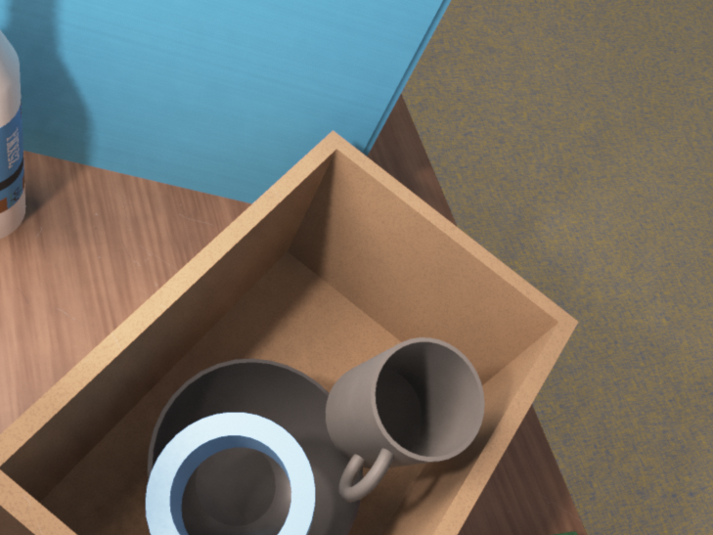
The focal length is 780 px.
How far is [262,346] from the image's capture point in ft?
2.38

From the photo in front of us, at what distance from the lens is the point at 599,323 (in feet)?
5.99

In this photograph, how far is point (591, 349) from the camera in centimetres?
177.8

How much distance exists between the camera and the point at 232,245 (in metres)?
0.57

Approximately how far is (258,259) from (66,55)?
0.761 feet

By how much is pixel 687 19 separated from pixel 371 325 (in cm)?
235.1

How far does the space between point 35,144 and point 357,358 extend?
1.209ft

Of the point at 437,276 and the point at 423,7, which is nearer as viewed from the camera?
the point at 423,7

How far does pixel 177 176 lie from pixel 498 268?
1.099ft

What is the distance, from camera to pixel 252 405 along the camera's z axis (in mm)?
638

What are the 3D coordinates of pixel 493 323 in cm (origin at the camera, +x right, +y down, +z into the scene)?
(12.0, 4.9, 68.1)

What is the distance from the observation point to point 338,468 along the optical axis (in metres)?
0.62

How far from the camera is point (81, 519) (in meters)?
0.60

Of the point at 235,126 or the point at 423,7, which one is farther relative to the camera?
the point at 235,126

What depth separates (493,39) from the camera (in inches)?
88.20

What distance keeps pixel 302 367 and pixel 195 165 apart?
222mm

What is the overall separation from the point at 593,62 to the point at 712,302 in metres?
0.82

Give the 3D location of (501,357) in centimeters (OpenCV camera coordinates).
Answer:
(13.1, 8.2, 70.5)

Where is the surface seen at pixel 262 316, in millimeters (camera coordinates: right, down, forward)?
(-89, 47, 740)

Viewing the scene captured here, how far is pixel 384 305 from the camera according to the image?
2.470 feet
